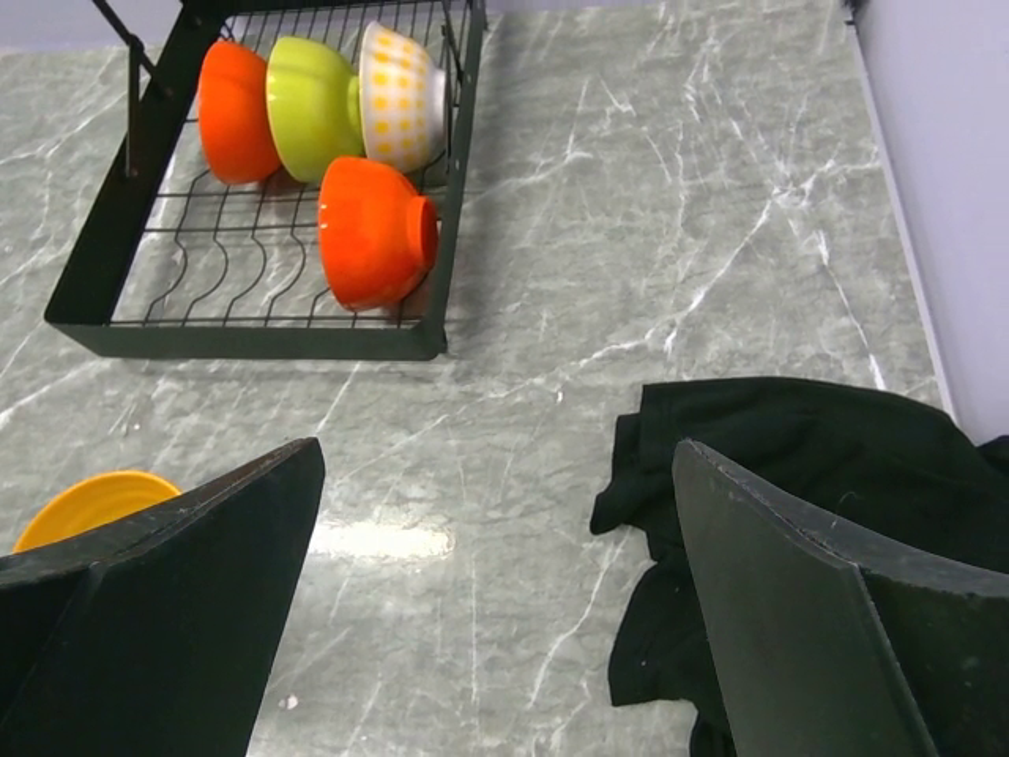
Question: is the red-orange bowl thinner than 4 in across
Write 1 for yes and 0 for no.
Answer: 1

Question: the depth at the dish rack? (Unit: inches) Digits only.
Answer: 17.1

Question: Checking: how far is the black cloth from my camera right now? (Unit: inches) Digits only.
Answer: 15.1

